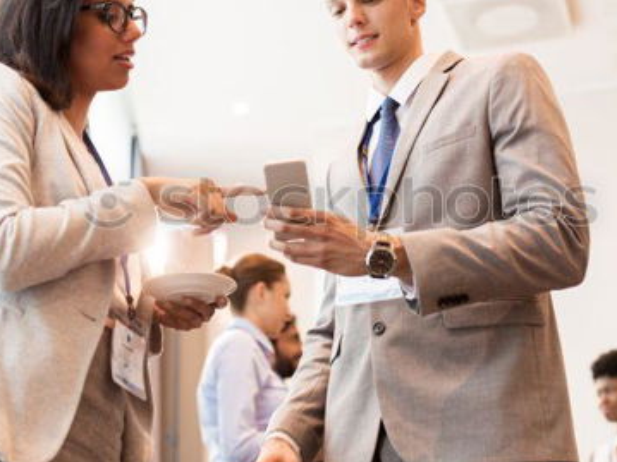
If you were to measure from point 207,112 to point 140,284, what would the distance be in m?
5.07

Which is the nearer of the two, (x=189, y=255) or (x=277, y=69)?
(x=189, y=255)

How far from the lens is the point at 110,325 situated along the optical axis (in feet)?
4.62

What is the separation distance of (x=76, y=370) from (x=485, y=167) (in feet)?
2.18

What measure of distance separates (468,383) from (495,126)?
391mm

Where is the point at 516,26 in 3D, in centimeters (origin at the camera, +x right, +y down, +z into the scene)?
(114, -112, 537)

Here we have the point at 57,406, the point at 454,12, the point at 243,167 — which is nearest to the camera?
the point at 57,406

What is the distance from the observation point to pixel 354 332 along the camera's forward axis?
60.0 inches

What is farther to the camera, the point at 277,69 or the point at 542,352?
the point at 277,69

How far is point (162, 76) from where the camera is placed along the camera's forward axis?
237 inches

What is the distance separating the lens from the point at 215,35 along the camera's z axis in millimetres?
5523

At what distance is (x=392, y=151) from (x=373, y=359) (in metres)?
0.35

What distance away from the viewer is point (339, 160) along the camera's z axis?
1.72 m

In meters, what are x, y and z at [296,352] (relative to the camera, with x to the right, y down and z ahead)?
(-0.05, 0.47, 3.86)

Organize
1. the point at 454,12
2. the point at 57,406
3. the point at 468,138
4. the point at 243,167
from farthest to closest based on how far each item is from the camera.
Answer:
the point at 243,167 > the point at 454,12 > the point at 468,138 > the point at 57,406

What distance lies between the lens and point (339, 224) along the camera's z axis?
4.48 ft

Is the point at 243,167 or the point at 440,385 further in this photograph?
the point at 243,167

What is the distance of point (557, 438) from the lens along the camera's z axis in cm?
136

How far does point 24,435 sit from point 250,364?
2146 mm

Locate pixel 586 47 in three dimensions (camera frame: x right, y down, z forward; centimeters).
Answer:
(161, -106, 565)

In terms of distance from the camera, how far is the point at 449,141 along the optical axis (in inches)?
59.3

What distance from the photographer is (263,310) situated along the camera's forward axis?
3.53 metres

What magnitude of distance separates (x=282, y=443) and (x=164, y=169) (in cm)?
620
